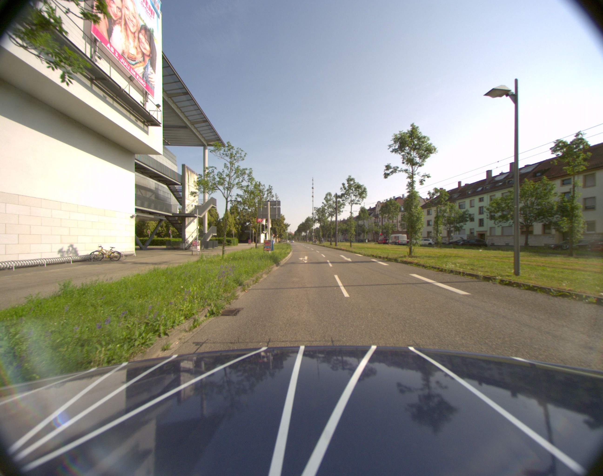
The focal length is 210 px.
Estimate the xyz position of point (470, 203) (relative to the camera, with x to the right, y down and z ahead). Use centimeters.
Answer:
(3670, -803, 4626)

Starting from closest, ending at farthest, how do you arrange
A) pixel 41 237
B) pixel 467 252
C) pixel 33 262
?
1. pixel 33 262
2. pixel 41 237
3. pixel 467 252

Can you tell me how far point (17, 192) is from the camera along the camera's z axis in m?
9.87

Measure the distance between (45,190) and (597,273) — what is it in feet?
81.7

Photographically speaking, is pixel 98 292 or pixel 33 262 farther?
pixel 33 262

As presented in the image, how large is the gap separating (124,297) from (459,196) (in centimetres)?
6199

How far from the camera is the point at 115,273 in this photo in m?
9.62

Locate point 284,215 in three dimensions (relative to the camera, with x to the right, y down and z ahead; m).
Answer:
(-6.12, -8.44, 71.14)

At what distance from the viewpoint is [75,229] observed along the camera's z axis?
12.6 meters

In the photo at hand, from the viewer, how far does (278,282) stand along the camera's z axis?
319 inches

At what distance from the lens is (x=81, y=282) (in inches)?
305

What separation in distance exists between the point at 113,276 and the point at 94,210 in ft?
26.9

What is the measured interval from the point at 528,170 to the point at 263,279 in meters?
52.7

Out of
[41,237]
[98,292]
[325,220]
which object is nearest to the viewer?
[98,292]

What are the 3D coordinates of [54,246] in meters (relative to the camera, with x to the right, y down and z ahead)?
(-13.40, 0.32, 11.43)

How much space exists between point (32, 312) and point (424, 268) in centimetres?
1269

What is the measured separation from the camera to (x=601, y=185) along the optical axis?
88.2 ft

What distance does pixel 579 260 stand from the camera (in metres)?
12.6

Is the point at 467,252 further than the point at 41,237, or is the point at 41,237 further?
the point at 467,252

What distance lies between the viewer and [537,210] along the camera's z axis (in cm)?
2737

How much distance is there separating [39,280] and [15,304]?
4123mm

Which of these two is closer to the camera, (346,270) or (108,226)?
(346,270)

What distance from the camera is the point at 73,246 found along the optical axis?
40.8 feet
